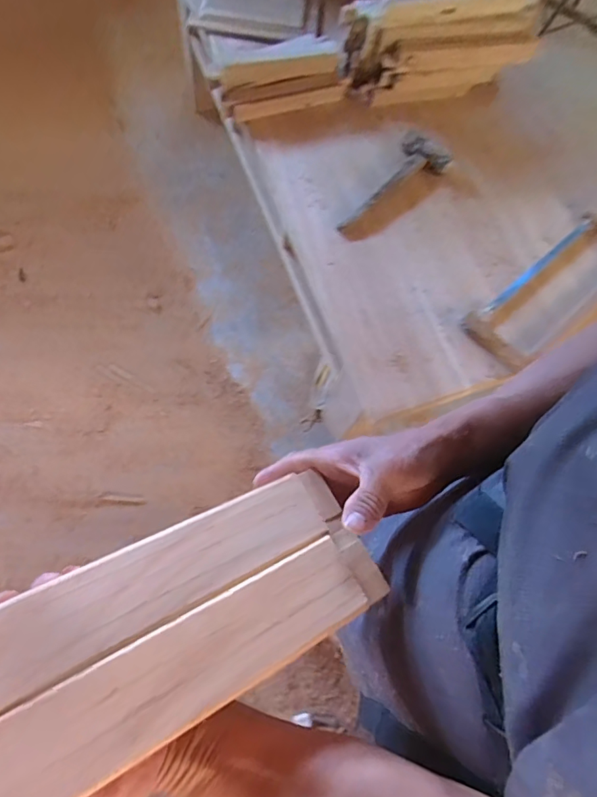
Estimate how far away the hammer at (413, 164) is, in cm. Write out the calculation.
Edges: (421, 133), (344, 235)
True span parallel to the image plane ≈ 28.4 cm
Span in pixels = √((421 − 344)² + (235 − 133)²) = 128 px
Focal length ≈ 470 px
Depth = focal length × true span / span in pixels = 470 × 28.4 / 128 = 104.3 cm
